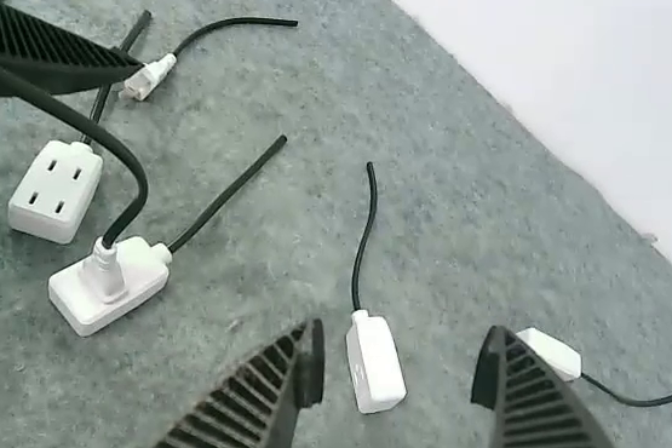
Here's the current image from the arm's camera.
Q: distance between the white corded block @ (373, 359) and the plug @ (50, 201) in mm? Return JSON. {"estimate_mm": 187}
Before I go further, how long is the white corded block @ (373, 359) in mm? Return JSON. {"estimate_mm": 58}
Grasp planning: width of the white corded block @ (373, 359) in mm? Return JSON. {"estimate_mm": 30}
The plug @ (50, 201): how long in mm? Return JSON. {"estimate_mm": 55}
